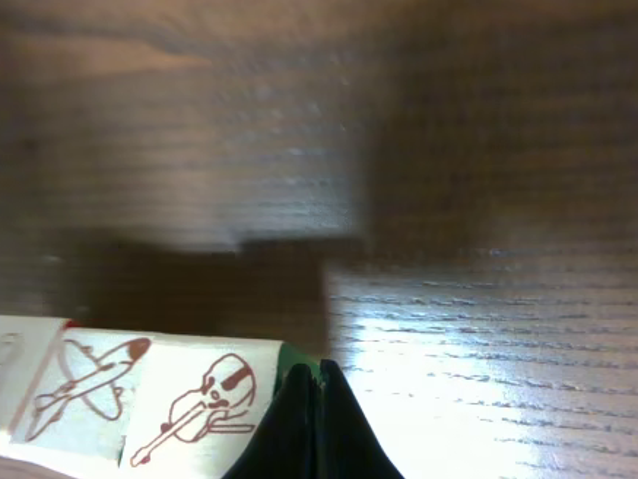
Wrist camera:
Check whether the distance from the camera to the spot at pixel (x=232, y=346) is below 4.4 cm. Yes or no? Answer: No
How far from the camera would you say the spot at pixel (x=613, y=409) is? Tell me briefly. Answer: I'd estimate 11.4 cm.
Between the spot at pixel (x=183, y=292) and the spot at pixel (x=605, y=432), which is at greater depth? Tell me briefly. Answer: The spot at pixel (x=183, y=292), I'd say.
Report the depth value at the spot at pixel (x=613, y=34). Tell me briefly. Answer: Roughly 9.8 cm.
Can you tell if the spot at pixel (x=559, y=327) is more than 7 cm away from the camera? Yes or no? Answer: Yes
